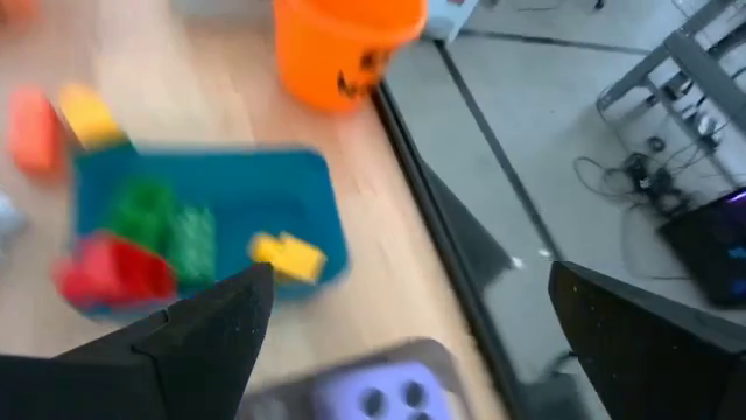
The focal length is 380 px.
Q1. How far does the TCP still need to travel forward to reach the level of the purple die, in cm? Just the number.
A1. 9.0

Q2. In the wrist cam view, is the purple die up or down from where the gripper points, and by how much, in cm? Just the number. Use signs: + is down.
A2. +13.7

